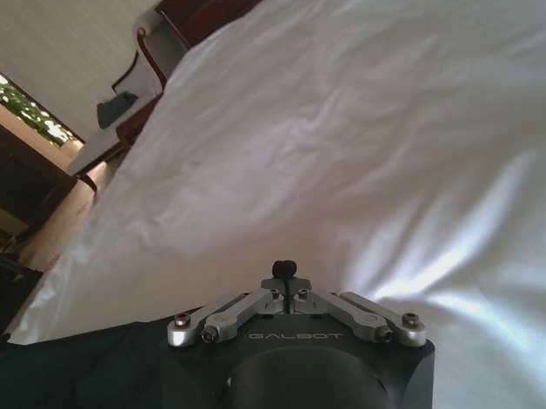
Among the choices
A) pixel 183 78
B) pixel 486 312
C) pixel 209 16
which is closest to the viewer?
pixel 486 312

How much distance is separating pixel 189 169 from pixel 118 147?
9.931 ft

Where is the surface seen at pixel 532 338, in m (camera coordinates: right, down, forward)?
(0.136, 0.070, 0.179)

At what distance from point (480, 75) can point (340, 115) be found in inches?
6.03

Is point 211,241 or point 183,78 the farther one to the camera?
point 183,78

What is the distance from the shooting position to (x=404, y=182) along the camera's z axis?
30.0 cm

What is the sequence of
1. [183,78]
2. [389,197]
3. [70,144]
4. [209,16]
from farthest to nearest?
[70,144] > [209,16] > [183,78] > [389,197]

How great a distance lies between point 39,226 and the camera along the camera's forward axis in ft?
14.13

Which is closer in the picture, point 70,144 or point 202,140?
point 202,140

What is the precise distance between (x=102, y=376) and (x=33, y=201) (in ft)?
16.23

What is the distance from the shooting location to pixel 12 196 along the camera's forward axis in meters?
4.15

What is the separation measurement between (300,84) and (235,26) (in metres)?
0.86

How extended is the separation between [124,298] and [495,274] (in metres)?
0.42

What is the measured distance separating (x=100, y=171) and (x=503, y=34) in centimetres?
443.1

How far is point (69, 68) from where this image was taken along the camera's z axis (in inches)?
141.29

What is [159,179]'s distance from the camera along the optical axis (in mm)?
642

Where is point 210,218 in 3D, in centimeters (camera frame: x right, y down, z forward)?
(-8.4, 1.9, 46.1)

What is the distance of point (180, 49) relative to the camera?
10.173 ft

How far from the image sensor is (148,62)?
2.71m

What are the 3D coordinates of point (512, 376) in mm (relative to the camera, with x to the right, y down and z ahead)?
(123, 89, 175)

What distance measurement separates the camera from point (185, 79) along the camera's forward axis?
1171mm

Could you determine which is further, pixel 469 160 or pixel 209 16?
pixel 209 16

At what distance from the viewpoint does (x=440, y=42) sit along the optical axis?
38.9 cm
